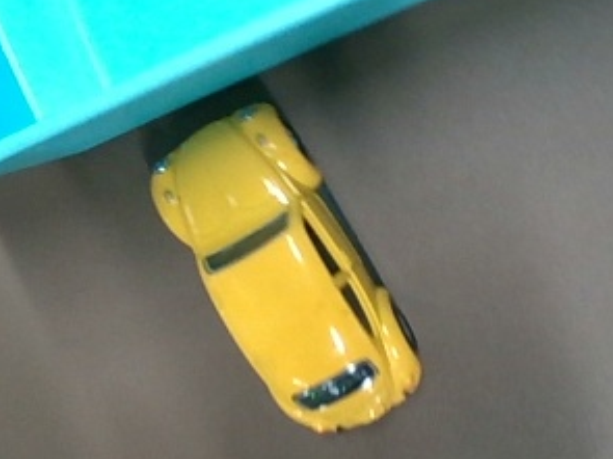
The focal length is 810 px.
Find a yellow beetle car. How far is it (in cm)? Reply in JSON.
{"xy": [298, 293], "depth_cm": 23.3}
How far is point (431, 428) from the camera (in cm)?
27.1
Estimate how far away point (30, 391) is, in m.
0.28
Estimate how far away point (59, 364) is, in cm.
27.5
